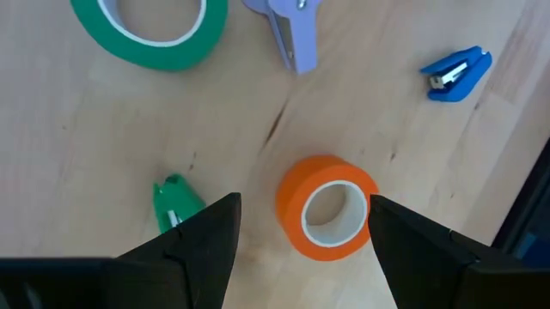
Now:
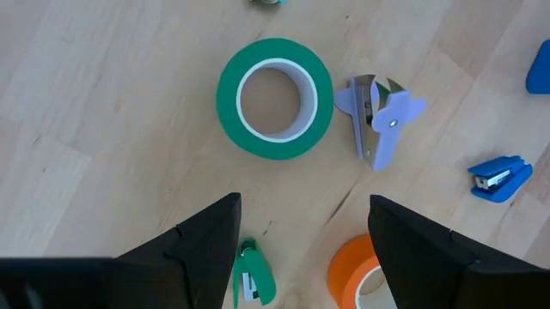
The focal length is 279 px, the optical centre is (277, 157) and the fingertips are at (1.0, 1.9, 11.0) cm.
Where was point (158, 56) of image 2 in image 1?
out of view
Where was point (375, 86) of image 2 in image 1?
out of view
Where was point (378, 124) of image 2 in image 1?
[282, 7]
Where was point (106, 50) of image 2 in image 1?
out of view
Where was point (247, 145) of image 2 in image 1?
[134, 57]
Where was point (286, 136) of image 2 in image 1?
[177, 38]
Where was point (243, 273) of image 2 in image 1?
[168, 211]
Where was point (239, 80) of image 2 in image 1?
out of view
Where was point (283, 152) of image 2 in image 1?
[180, 59]
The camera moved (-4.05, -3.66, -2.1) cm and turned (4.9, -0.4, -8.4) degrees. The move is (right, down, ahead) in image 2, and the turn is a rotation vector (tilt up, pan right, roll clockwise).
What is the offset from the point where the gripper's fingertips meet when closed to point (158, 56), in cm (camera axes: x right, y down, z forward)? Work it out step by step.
Same point in image 1: out of view, so can't triangulate
Estimated depth: about 14.4 cm
Right of the camera = (x - centre x) * depth / focal length = (158 - 277) * 14.4 / 279 = -6.1 cm
Down from the camera = (y - centre y) * depth / focal length = (56 - 157) * 14.4 / 279 = -5.2 cm
Offset = (right, down, depth) - fingertips = (-6.1, -5.2, 14.4) - (1.0, 1.9, 11.0) = (-7.1, -7.1, 3.4) cm
Between the fingers? no
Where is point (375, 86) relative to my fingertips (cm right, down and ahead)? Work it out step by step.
Same point in image 1: out of view, so can't triangulate
Estimated depth: about 14.7 cm
Right of the camera = (x - centre x) * depth / focal length = (375 - 277) * 14.7 / 279 = 5.2 cm
Down from the camera = (y - centre y) * depth / focal length = (86 - 157) * 14.7 / 279 = -3.7 cm
Offset = (right, down, depth) - fingertips = (5.2, -3.7, 14.7) - (1.0, 1.9, 11.0) = (4.2, -5.6, 3.7) cm
Between the fingers? no
